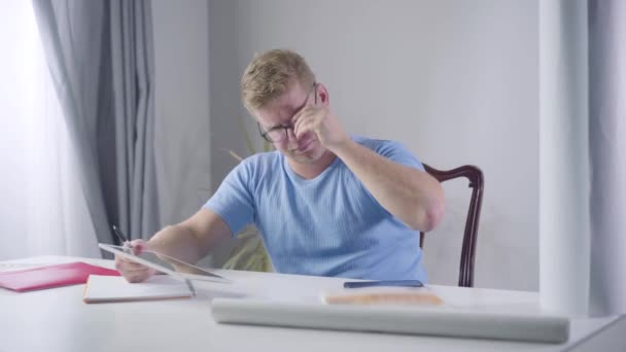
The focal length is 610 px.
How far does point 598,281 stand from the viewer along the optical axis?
75cm

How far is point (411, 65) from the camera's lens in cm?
263

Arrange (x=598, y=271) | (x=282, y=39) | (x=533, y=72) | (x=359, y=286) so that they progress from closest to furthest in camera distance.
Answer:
(x=598, y=271), (x=359, y=286), (x=533, y=72), (x=282, y=39)

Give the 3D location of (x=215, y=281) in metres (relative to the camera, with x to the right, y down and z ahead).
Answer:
(-0.16, 0.18, 1.03)

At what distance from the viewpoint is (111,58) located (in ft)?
8.69

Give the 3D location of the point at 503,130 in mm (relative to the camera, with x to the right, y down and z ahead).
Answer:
(751, -180, 2408)

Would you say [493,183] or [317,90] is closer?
[317,90]

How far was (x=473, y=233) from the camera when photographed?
1663 millimetres

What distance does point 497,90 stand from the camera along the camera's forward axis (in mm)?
2416

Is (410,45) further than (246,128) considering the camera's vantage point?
No

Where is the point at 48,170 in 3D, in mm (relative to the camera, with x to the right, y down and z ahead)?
(-1057, -23, 2453)

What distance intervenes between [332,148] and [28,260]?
843 millimetres

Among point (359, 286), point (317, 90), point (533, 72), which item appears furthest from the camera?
point (533, 72)

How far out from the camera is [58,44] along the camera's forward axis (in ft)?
8.00

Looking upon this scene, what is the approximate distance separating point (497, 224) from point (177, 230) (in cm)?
141

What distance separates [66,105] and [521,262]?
191 cm

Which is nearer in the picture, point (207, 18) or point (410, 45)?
point (410, 45)

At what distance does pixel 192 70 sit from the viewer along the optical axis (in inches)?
127

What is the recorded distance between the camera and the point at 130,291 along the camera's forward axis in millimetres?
1068

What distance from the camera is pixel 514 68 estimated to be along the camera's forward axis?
2371 millimetres

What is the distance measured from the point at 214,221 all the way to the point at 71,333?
85 centimetres

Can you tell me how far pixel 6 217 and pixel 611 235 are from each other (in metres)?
2.24

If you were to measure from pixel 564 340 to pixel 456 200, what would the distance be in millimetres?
1885
